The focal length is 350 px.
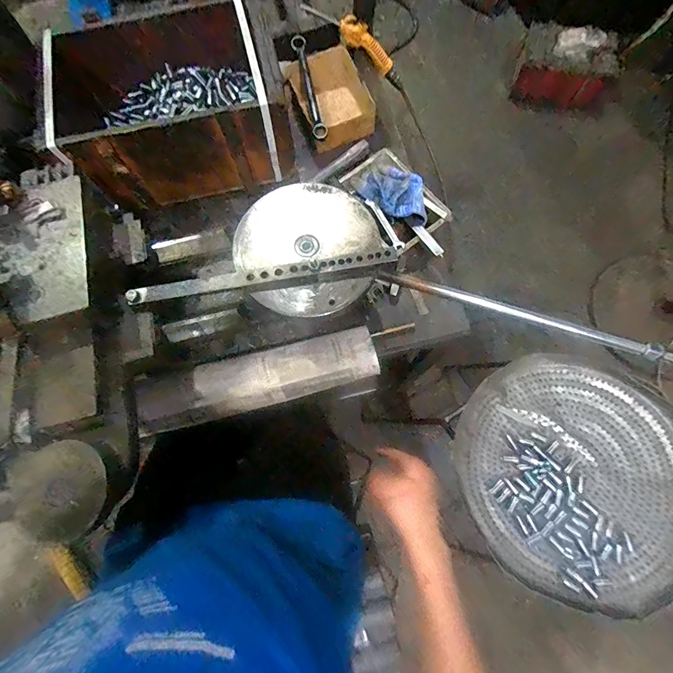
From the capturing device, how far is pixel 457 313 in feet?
1.91

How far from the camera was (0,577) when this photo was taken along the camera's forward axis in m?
1.15

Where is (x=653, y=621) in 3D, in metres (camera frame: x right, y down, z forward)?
(1.062, 0.953, 1.172)

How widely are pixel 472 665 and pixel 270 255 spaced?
137.4 centimetres

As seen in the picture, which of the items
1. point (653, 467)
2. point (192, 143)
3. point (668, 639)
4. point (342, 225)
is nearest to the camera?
point (342, 225)

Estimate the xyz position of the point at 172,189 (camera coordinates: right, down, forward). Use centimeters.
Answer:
(-27.9, -25.0, 59.7)

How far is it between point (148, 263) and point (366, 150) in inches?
16.85

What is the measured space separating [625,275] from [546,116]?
2.715 feet

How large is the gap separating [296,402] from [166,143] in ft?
1.48

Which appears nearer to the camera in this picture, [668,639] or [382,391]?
[382,391]

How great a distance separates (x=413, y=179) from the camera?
572mm

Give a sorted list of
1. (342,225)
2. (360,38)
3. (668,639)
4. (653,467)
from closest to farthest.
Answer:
(342,225), (653,467), (360,38), (668,639)

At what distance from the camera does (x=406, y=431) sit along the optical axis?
2.082 feet

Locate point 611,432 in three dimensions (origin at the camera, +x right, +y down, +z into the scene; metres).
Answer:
(0.482, 0.168, 0.614)

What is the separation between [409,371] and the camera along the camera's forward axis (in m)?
0.65

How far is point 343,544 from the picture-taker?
0.48m

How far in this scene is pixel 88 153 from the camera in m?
0.49

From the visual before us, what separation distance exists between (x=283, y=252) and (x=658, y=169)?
1.95m

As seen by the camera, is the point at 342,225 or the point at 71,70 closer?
the point at 342,225

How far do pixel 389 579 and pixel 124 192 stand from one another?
0.78 meters

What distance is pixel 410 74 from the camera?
1802 mm

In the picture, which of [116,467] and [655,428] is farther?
[655,428]

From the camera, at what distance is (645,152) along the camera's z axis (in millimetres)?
1579
